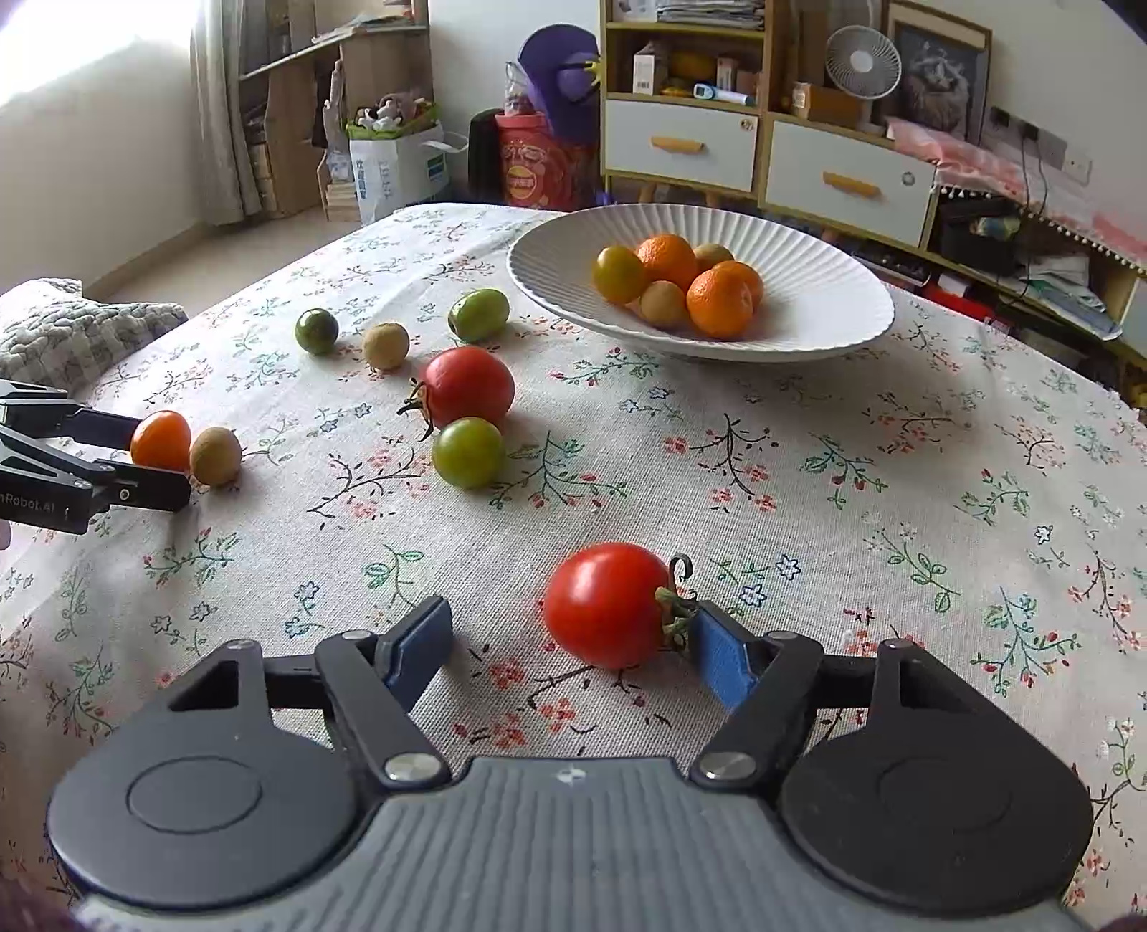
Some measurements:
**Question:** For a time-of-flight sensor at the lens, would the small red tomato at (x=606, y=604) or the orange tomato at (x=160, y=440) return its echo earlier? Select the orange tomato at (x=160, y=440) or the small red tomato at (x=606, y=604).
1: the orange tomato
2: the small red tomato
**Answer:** 2

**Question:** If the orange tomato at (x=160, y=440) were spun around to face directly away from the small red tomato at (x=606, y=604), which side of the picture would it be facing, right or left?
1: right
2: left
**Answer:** 2

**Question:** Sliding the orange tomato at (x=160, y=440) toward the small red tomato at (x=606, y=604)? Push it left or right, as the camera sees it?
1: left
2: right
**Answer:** 2

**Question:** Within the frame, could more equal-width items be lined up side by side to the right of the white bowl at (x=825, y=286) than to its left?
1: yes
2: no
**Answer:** 2

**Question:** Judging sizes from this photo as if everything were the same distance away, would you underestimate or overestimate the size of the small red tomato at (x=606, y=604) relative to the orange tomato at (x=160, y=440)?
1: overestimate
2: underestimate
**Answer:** 1

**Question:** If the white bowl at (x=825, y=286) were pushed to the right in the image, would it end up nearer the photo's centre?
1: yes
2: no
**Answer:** 2

